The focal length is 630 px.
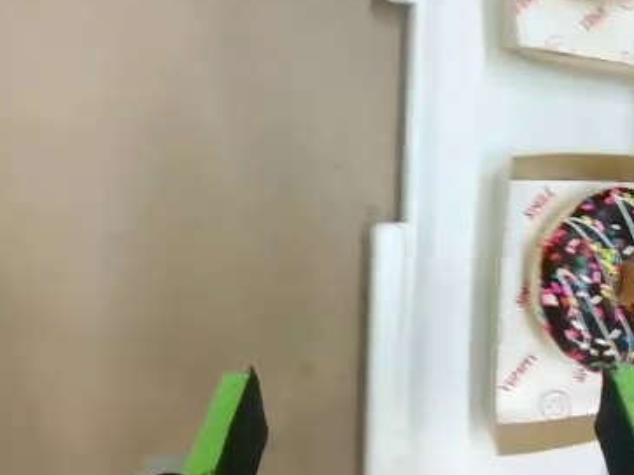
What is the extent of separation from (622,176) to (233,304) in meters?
0.195

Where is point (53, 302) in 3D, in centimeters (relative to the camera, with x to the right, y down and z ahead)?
(-11.9, 3.0, 26.7)

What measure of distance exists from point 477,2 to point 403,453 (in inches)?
8.47

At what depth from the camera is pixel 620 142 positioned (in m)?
0.306

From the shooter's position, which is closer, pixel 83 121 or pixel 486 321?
pixel 83 121

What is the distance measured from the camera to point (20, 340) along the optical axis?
0.871ft

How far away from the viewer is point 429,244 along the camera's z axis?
0.288 metres

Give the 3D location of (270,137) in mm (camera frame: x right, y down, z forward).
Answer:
(-21, -44, 277)

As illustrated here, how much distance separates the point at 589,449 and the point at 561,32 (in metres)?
0.229

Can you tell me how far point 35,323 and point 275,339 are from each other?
11.1cm

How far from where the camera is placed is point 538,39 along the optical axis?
0.939ft

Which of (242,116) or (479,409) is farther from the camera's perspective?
(479,409)

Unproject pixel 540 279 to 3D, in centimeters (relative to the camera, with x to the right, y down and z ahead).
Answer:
(10.3, 2.1, 27.9)

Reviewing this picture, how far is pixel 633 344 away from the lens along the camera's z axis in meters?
0.274

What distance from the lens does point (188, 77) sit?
268 mm

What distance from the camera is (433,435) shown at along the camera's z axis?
298 millimetres

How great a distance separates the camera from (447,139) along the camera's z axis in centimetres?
28.6

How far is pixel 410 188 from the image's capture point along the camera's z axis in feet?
0.888

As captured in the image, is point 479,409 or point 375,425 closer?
point 375,425

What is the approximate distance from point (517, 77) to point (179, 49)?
0.161 meters

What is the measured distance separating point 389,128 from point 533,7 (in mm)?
97
